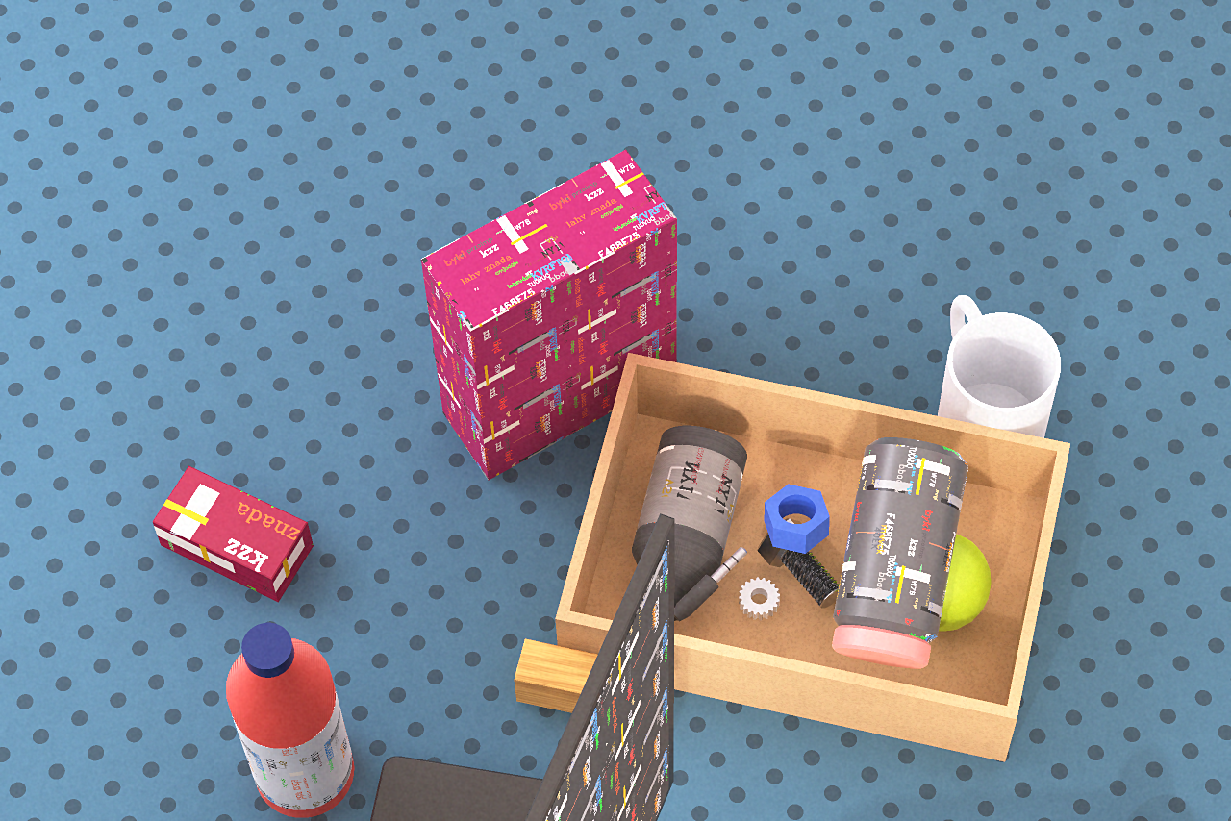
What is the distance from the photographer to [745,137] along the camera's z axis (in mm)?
2191

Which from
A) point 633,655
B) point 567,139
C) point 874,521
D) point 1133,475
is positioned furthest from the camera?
point 567,139

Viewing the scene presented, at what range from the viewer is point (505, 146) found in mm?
2191

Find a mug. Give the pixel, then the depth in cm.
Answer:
[999,371], 207.4 cm

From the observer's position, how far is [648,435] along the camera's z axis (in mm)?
2077

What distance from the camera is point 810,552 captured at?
6.599ft

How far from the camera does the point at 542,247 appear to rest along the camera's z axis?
1904 millimetres

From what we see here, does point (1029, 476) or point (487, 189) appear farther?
point (487, 189)

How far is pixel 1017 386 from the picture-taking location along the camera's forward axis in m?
2.081

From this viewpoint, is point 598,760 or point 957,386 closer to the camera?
point 598,760

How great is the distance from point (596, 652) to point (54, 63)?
63.4 centimetres

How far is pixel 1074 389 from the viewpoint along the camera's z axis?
2091mm

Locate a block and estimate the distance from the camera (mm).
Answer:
(551, 675), 1957 mm

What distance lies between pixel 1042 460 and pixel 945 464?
11.8 cm

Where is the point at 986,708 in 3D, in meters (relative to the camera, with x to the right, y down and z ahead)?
(0.234, 0.188, 1.903)

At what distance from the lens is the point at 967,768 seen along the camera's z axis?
6.445 feet

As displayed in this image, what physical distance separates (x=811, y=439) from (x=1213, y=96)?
0.418 m

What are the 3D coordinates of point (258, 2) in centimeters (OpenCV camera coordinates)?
(-26.7, -30.5, 225.3)

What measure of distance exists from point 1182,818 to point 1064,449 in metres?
0.251
